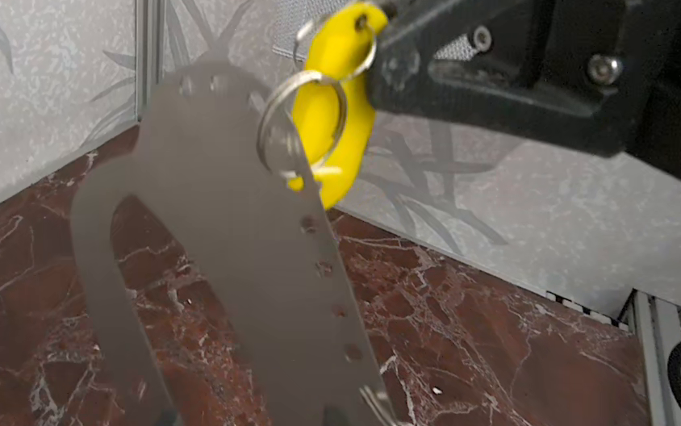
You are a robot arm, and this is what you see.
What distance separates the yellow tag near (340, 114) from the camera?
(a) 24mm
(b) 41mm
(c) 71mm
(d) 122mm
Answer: (d) 122mm
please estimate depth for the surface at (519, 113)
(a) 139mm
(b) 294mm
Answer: (a) 139mm
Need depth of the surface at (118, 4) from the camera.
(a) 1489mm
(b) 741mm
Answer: (b) 741mm
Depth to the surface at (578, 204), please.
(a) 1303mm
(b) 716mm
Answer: (b) 716mm
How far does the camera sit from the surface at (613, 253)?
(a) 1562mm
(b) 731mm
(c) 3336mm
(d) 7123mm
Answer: (b) 731mm
